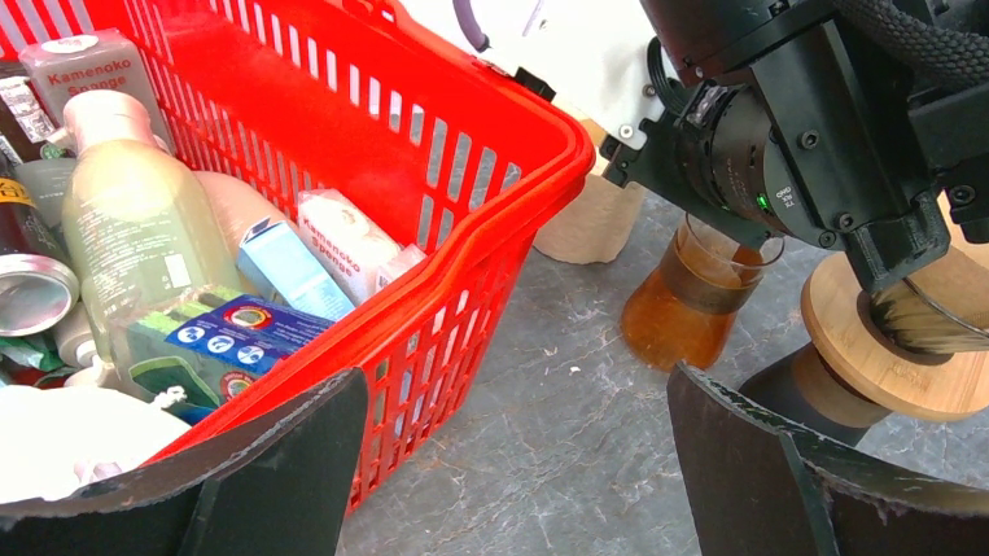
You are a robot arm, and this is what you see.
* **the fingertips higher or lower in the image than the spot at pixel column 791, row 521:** higher
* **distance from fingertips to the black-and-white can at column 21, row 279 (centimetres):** 32.0
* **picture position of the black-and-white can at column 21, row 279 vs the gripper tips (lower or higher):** higher
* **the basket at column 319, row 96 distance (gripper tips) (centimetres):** 25.9
